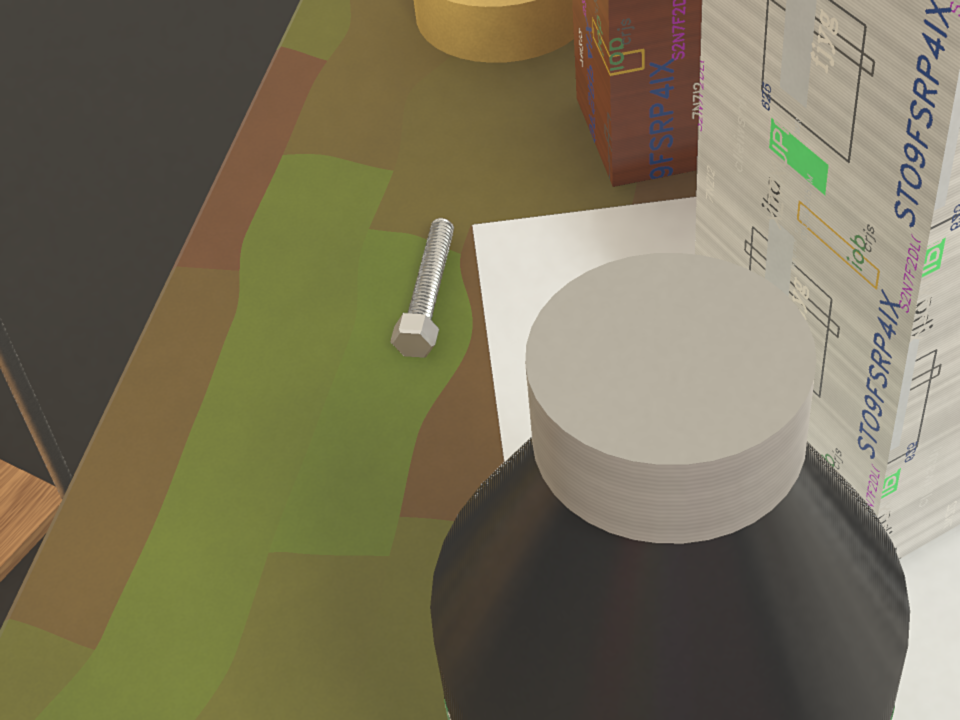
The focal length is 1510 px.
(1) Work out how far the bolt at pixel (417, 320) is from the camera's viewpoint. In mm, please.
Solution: 355 mm
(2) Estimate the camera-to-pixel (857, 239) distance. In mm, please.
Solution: 256 mm
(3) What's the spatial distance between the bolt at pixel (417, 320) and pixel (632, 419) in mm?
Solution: 206 mm
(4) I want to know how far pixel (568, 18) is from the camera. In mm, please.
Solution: 434 mm
